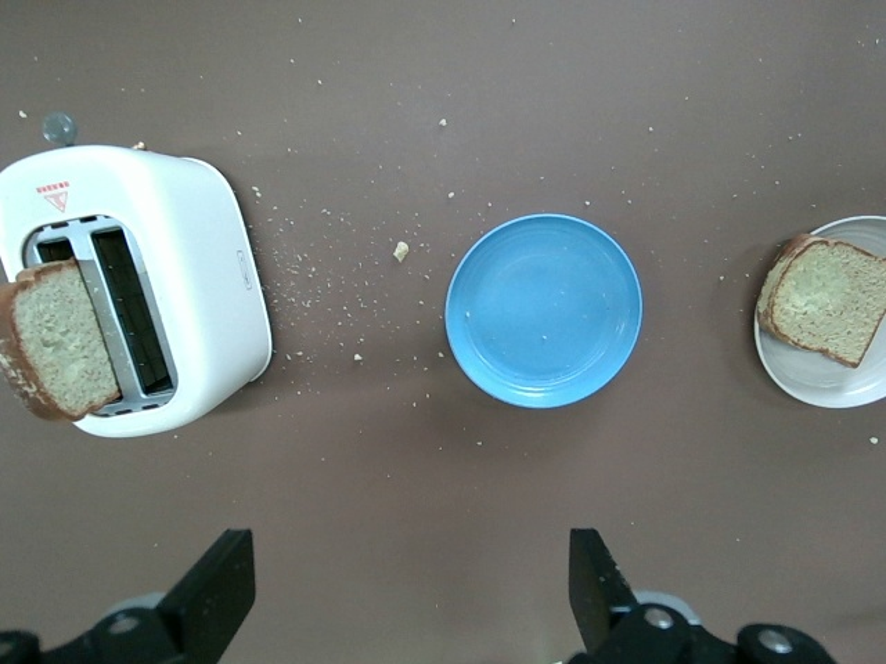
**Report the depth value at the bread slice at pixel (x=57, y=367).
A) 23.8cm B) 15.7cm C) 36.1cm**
C)

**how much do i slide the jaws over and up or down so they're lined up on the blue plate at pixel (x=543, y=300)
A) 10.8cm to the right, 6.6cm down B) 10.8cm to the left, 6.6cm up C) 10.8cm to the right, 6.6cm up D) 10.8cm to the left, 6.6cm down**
C)

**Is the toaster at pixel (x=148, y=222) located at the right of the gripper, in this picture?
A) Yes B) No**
B)

